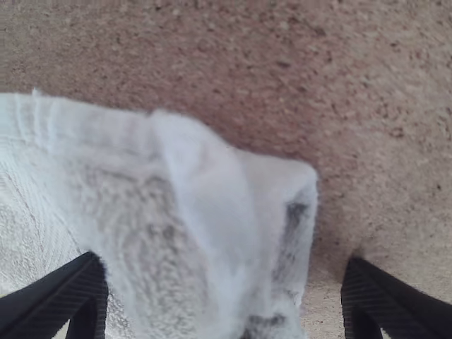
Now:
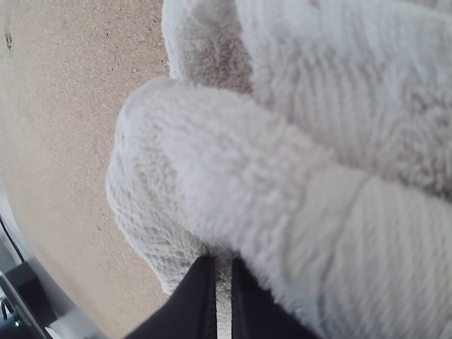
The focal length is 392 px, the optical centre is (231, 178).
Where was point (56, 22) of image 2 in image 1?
out of view
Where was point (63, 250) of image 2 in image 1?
out of view
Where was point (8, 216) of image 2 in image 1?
out of view
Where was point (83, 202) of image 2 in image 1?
out of view
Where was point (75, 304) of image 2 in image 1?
out of view
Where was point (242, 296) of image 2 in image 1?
on the gripper
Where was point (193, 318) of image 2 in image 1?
on the gripper
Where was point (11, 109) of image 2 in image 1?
out of view
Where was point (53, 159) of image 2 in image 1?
out of view
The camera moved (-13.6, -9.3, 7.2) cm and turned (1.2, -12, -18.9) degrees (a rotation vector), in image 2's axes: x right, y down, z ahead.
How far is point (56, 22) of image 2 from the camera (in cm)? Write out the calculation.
In image 1: out of view, so can't triangulate
Depth ≈ 16.0 cm
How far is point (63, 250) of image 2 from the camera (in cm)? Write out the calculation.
In image 1: out of view, so can't triangulate
Depth ≈ 28.7 cm
